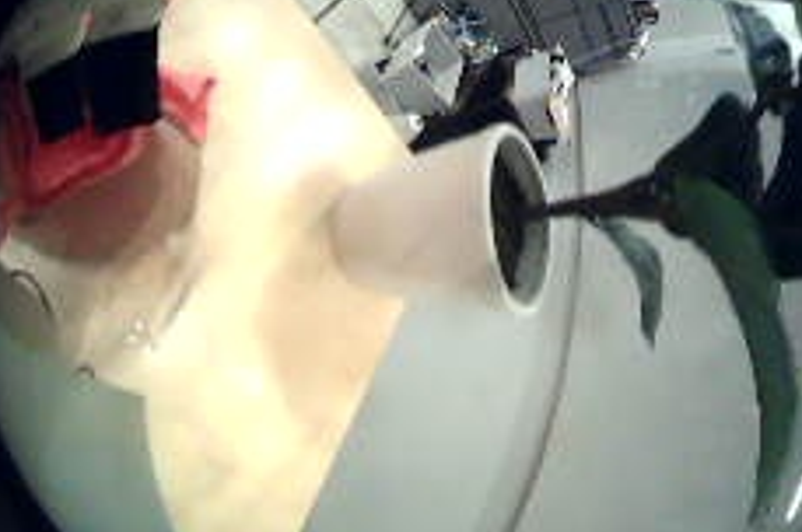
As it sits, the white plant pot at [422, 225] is 210mm tall.
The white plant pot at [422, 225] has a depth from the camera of 214mm.
